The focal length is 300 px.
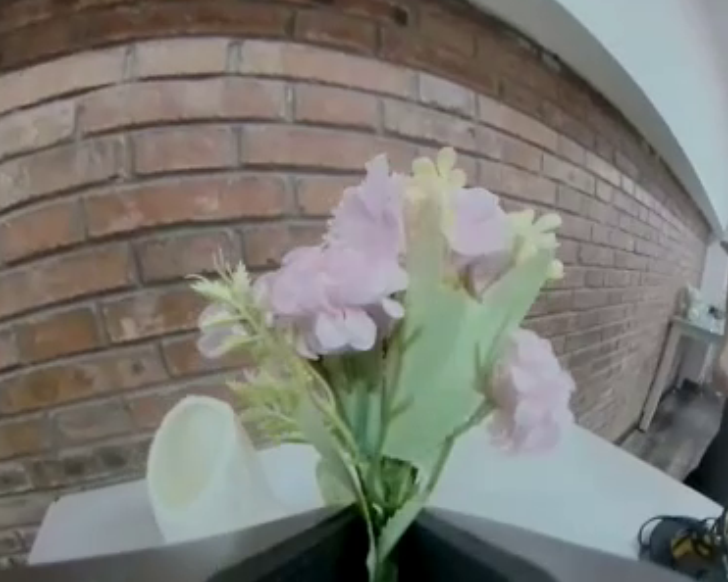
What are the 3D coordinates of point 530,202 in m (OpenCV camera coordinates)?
(0.311, -0.182, 0.526)

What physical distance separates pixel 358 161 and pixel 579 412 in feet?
3.323

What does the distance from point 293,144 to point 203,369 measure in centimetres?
29.1

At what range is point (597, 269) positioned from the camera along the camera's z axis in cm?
67.5

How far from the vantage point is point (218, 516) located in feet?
0.323

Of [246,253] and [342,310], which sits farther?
[246,253]

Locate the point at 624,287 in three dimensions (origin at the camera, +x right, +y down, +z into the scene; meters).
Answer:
(0.842, -0.059, 0.778)

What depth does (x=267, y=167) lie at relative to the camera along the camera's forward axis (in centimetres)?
34.7

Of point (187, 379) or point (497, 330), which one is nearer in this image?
point (497, 330)

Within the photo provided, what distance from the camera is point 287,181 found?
0.357 metres

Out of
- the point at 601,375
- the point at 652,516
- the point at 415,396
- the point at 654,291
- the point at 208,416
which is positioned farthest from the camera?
the point at 654,291

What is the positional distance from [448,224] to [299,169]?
1.032 feet

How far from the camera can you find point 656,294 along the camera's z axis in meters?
0.953

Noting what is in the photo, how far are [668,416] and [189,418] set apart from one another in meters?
2.563

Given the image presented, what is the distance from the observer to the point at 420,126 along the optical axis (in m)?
0.416

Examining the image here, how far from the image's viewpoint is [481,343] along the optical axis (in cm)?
8.5

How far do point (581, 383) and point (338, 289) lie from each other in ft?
3.253

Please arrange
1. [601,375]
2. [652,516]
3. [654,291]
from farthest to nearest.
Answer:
1. [654,291]
2. [601,375]
3. [652,516]

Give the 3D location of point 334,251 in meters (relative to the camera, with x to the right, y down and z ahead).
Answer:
(-0.009, -0.012, 0.094)

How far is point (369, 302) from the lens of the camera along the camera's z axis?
0.086 meters

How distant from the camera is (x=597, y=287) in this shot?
690 millimetres

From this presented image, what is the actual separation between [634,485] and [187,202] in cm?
63.8

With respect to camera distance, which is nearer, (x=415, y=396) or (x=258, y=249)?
(x=415, y=396)
